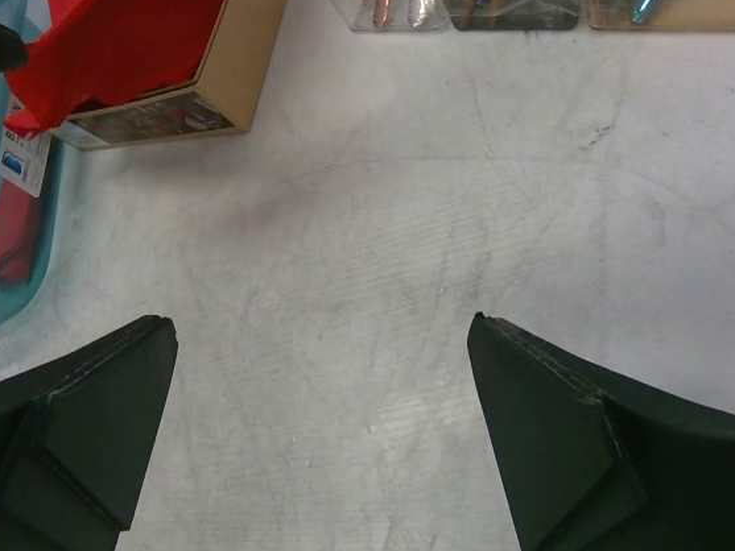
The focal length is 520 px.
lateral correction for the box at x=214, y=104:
2.8 inches left
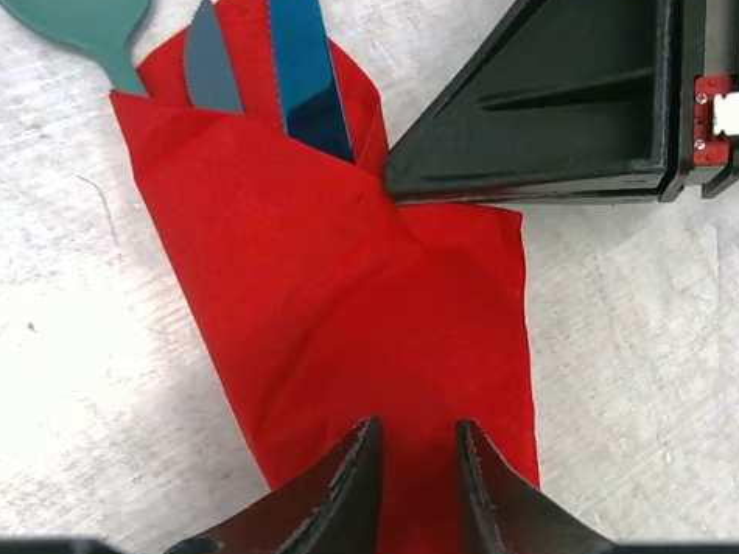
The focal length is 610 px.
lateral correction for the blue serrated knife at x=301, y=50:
1.6 inches left
